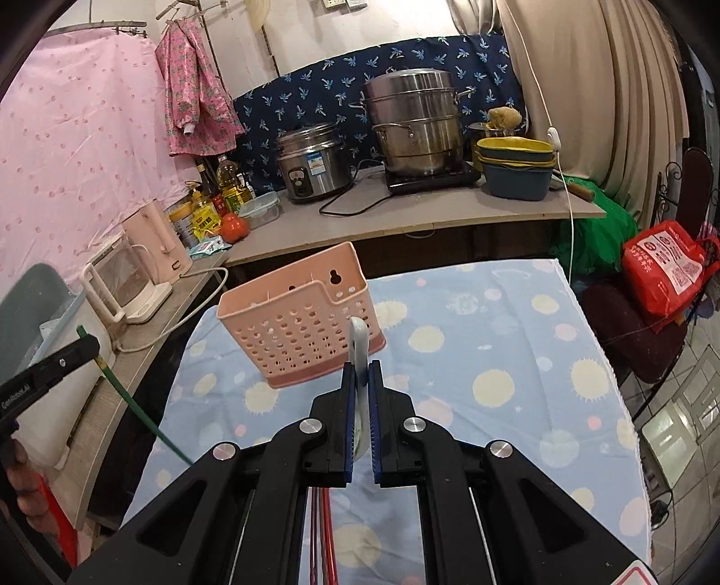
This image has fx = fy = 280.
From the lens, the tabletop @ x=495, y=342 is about 34.9 centimeters away.
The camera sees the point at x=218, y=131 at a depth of 91.5 centimeters.
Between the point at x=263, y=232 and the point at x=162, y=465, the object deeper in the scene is the point at x=263, y=232.
